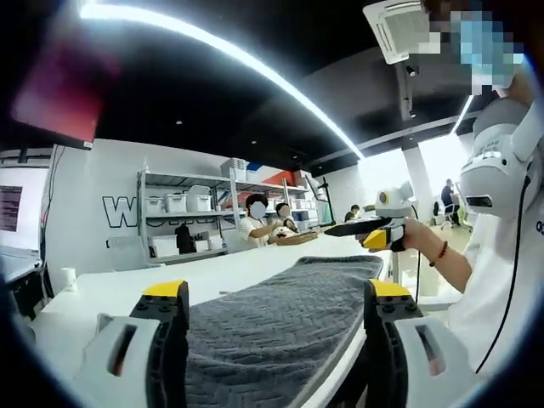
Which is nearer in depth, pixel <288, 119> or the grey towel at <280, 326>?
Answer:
The grey towel at <280, 326> is in front.
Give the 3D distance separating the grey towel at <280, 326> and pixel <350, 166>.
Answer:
Somewhere around 6.48 m.
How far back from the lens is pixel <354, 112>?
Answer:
Depth: 3.20 m.
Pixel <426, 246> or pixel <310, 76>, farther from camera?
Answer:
That's pixel <310, 76>.
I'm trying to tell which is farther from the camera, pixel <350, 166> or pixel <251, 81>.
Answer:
I'd go with pixel <350, 166>.
